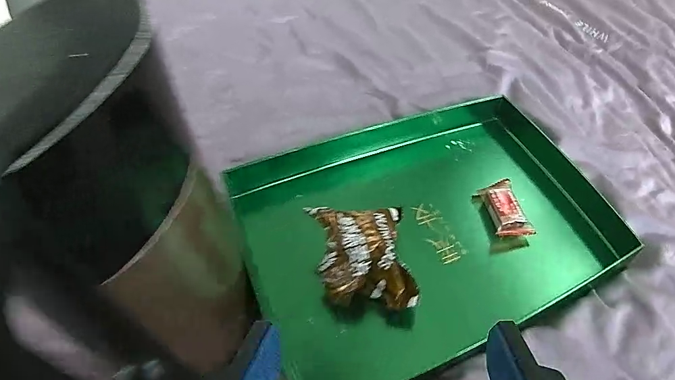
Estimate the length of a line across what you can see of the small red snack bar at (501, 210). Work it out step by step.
True span ≈ 5.7 cm
Edge pixels: (489, 186), (520, 245)
Span in the image = √((520 - 489)² + (245 - 186)²) = 67 px
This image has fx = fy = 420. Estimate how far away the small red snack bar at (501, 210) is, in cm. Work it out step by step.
Depth = focal length × true span / span in the image = 420 × 5.7 / 67 = 35.7 cm
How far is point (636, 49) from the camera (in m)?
0.50
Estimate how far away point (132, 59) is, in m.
0.11
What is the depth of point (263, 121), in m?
0.40
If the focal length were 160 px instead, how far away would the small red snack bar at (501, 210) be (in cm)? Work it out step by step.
Depth = focal length × true span / span in the image = 160 × 5.7 / 67 = 13.6 cm
